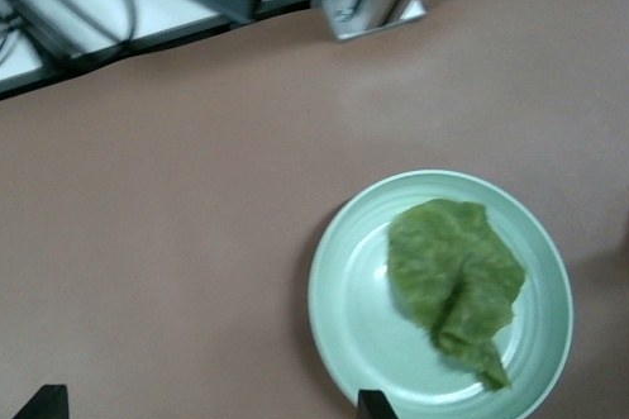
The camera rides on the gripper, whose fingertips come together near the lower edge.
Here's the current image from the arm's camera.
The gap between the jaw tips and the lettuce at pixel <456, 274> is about 28 centimetres.
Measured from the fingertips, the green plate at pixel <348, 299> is 23 centimetres away.
